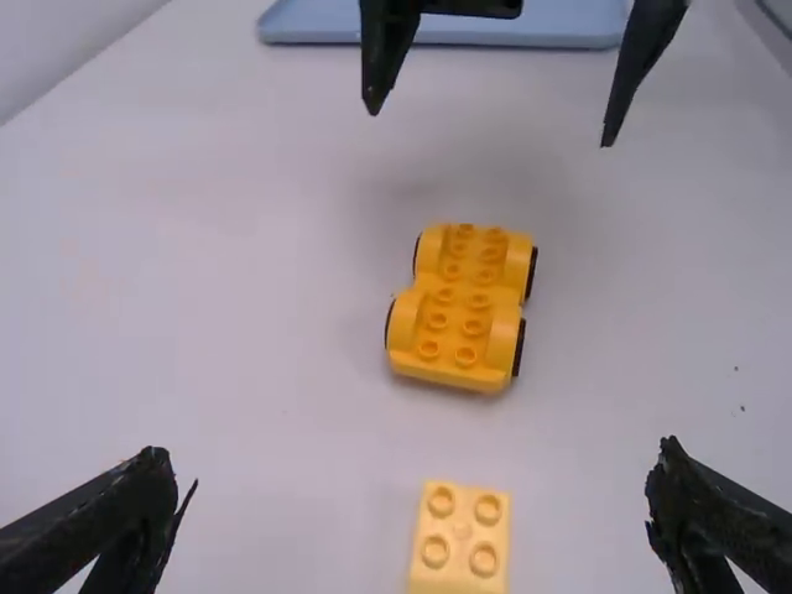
[request] In this wrist-cam shot, is the small yellow block near [460, 545] on the left or the right side of the fingers?
[reply] right
[request] How far should the fingers shift up or down, in the wrist frame, to be in line with the small yellow block near [460, 545] in meters? Leave out the unit. Use signs: + is down.
[reply] +0.067
[request] Would a 0.08 m advance of the TCP along its approach vector fall short of the small yellow block near [460, 545]? (Y/N)
[reply] N.
